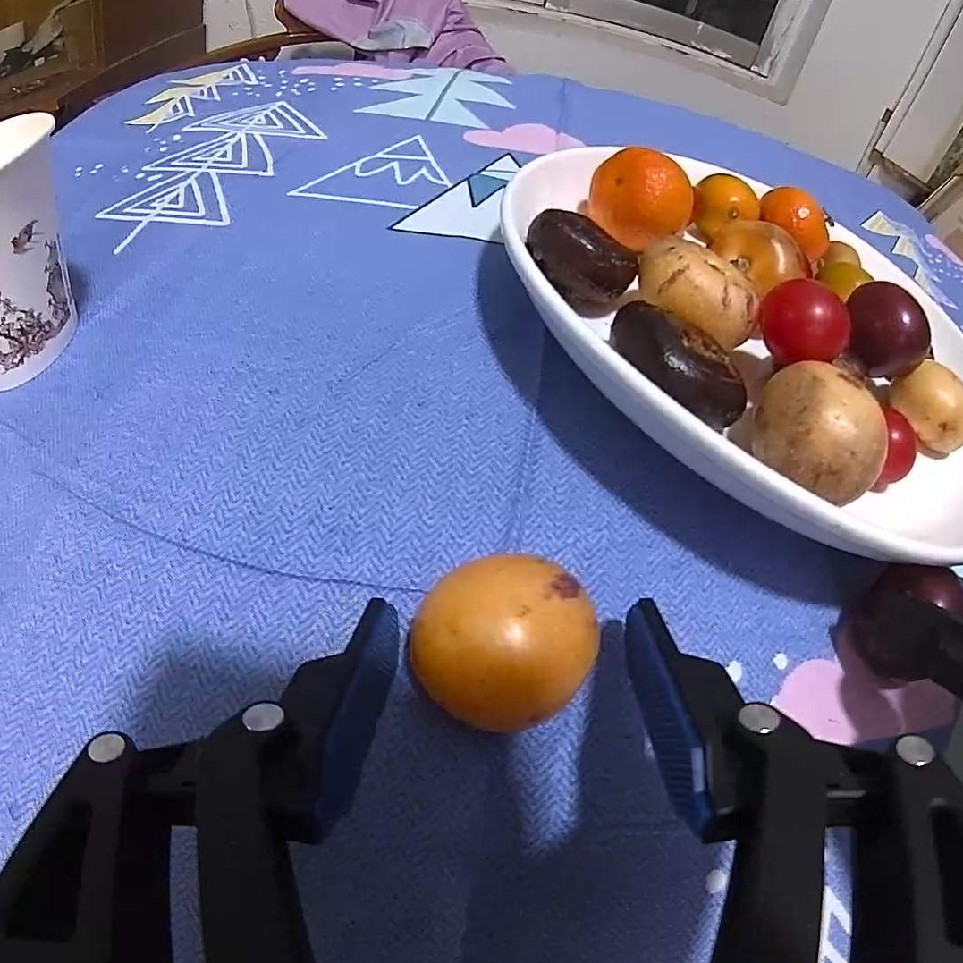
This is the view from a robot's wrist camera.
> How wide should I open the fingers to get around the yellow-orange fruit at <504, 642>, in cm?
I'd put it at 3.7 centimeters.
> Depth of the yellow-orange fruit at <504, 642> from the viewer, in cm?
The camera is 10.1 centimeters from the yellow-orange fruit at <504, 642>.
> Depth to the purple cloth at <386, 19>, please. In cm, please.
That's 67.4 centimeters.
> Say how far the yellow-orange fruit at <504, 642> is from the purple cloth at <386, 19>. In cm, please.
About 101.4 centimeters.
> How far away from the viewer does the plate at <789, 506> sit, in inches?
I'd estimate 4.8 inches.
